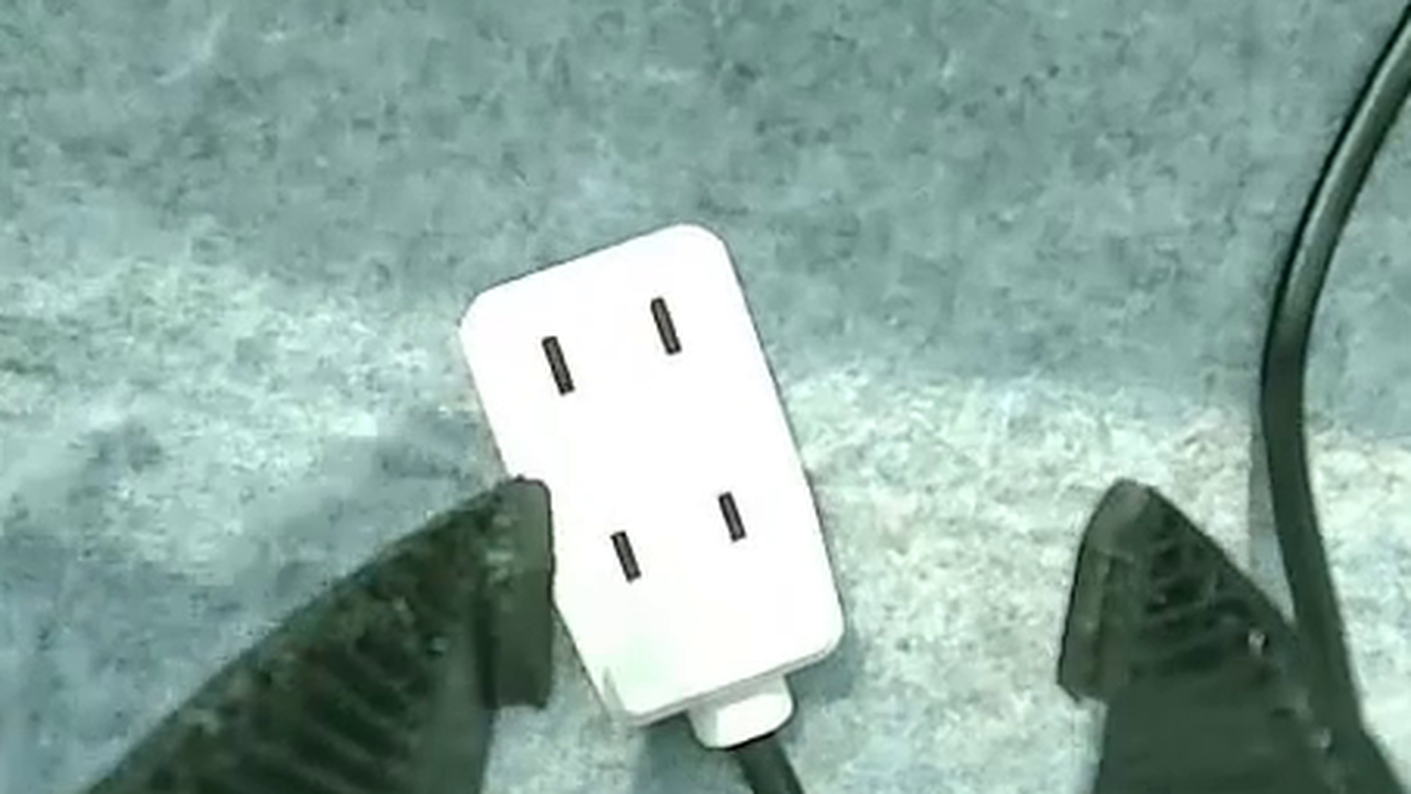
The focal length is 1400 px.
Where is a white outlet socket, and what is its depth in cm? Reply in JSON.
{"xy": [655, 440], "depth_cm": 14.7}
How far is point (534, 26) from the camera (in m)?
0.17
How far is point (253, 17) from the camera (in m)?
0.17
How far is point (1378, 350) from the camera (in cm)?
16.9
